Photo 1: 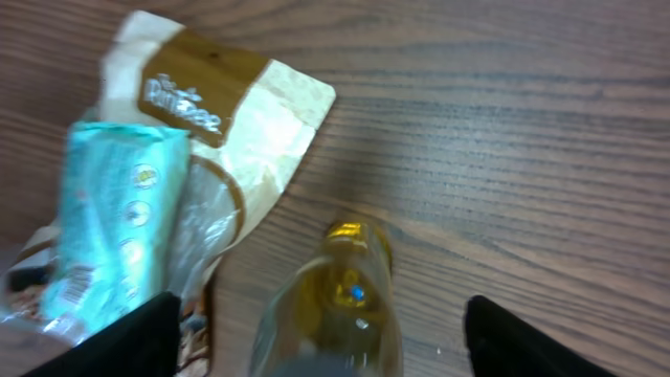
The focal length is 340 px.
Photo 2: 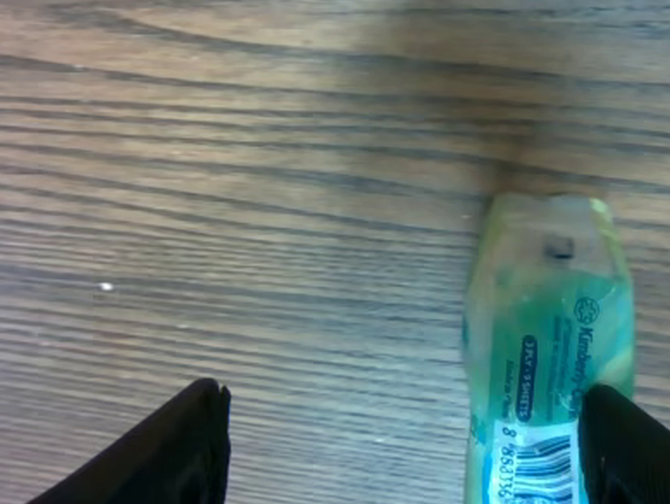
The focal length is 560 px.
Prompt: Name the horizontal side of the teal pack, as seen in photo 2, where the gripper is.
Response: Left.

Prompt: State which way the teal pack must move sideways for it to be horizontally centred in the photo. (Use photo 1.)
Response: Right.

